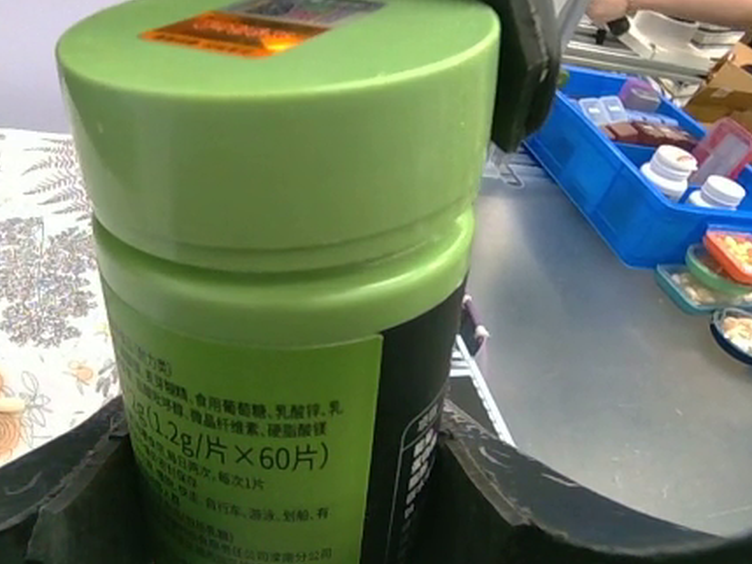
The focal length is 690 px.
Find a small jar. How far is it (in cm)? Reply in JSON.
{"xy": [672, 165], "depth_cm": 70.1}
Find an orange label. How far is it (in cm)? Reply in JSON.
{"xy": [232, 34], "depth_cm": 7.4}
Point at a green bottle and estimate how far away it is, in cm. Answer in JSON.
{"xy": [283, 130], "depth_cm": 6.0}
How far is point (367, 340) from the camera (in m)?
0.075
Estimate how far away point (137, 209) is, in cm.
6.8
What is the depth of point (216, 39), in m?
0.073
